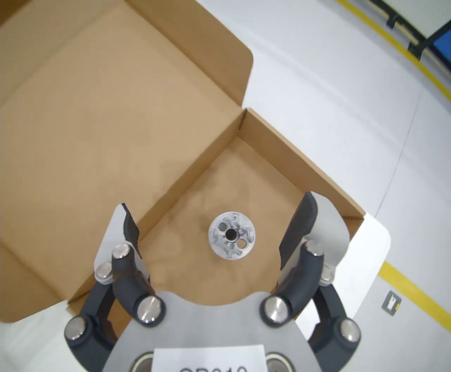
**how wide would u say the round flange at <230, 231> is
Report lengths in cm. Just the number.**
5.6

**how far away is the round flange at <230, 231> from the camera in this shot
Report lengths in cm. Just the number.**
19.9

